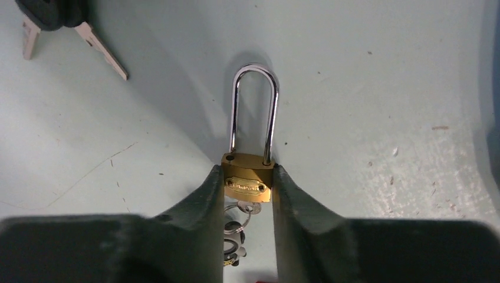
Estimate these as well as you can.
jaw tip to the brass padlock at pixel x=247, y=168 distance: 14 millimeters
